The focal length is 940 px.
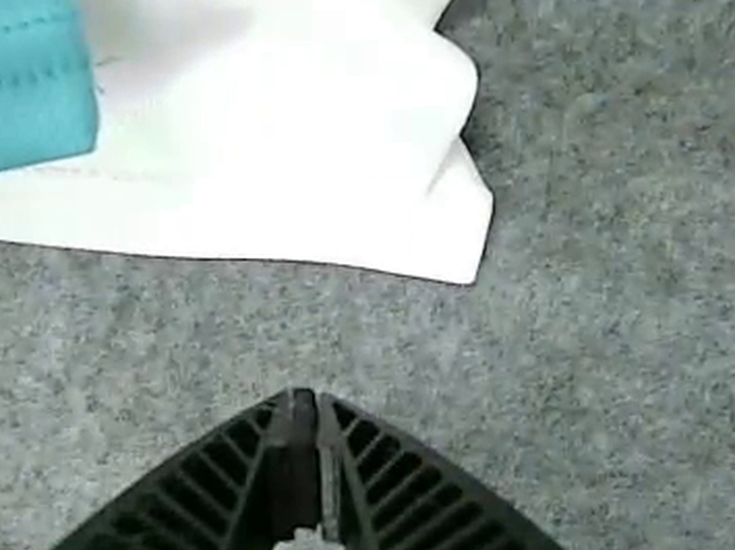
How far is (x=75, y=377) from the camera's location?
19.5 centimetres

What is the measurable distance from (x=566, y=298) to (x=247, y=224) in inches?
2.59

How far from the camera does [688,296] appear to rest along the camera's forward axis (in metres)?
0.190

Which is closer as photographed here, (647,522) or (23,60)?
(23,60)

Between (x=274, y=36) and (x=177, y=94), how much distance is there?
2.1cm

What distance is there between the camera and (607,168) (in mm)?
179

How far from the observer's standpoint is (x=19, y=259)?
18.5cm

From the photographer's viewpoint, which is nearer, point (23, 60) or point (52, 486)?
point (23, 60)

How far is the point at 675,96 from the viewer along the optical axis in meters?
0.174

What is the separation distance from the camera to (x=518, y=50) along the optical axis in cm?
17.0

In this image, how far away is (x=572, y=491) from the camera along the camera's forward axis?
8.24 inches

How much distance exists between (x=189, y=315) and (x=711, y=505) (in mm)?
122

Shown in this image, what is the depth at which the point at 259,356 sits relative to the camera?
0.194 metres

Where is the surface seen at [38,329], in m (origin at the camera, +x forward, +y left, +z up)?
(0.191, 0.067, -0.011)

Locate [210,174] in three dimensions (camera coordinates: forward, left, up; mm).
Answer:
(175, 29, 19)

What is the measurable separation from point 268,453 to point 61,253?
0.086m

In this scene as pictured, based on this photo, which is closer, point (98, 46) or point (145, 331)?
point (98, 46)

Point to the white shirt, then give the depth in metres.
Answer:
(274, 48), 0.164 metres
